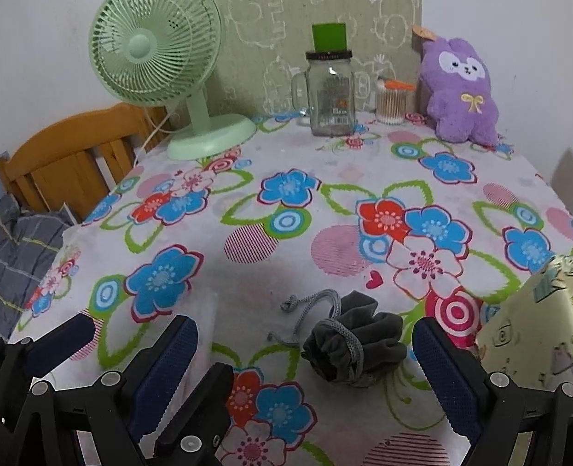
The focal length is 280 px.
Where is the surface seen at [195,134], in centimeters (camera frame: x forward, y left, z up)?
(47.9, 16.7, 18.0)

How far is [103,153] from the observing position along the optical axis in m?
0.64

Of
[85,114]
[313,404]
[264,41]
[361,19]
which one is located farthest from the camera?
[85,114]

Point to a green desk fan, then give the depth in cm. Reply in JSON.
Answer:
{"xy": [159, 45], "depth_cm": 28.6}

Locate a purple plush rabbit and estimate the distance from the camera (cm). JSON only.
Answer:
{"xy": [463, 91], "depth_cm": 35.1}

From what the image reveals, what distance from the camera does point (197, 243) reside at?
284 mm

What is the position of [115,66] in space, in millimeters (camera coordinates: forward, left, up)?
(307, 253, 243)

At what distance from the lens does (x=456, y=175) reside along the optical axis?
1.034 feet

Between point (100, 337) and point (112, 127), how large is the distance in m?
0.58

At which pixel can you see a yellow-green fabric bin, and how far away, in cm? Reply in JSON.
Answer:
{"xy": [536, 317], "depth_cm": 8.7}

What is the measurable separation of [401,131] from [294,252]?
0.32m

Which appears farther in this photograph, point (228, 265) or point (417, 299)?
point (228, 265)

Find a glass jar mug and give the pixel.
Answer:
(329,91)

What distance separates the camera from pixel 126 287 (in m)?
0.25

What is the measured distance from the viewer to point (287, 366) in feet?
0.58

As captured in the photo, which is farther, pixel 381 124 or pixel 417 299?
pixel 381 124

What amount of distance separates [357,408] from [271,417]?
0.177 ft

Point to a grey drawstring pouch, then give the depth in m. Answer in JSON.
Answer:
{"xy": [352, 354], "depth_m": 0.141}

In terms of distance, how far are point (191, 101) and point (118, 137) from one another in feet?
0.99

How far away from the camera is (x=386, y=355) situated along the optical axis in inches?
5.73

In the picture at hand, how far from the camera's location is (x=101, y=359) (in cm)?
18.9

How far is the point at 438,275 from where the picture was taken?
0.21 meters
